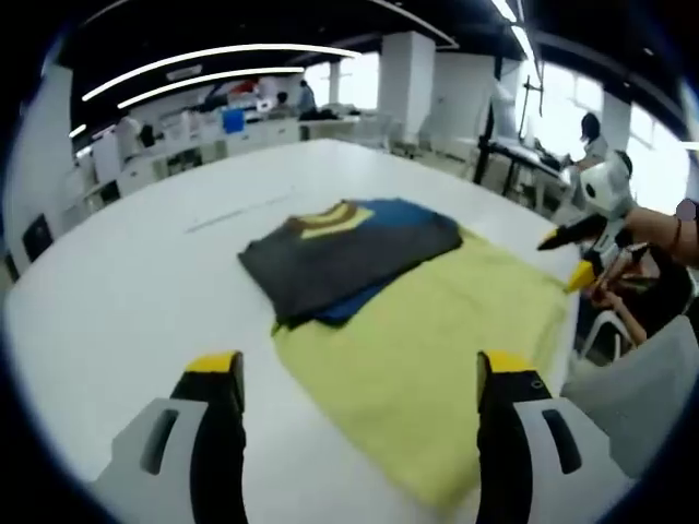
farther of the spot at 214,323 and the folded garment at 344,251:
The folded garment at 344,251
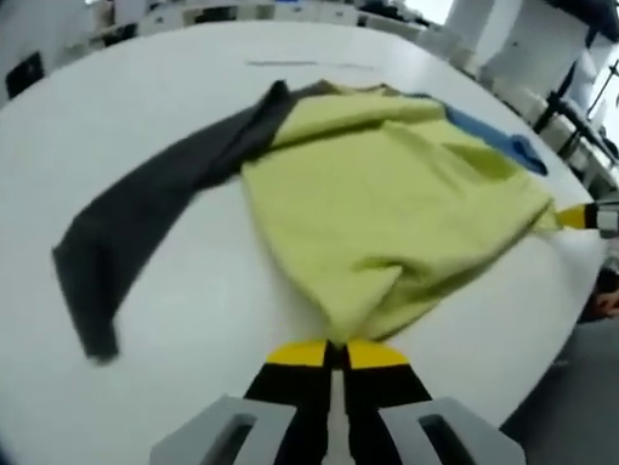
farther of the table at 179,308 and the spot at 397,22:
The spot at 397,22
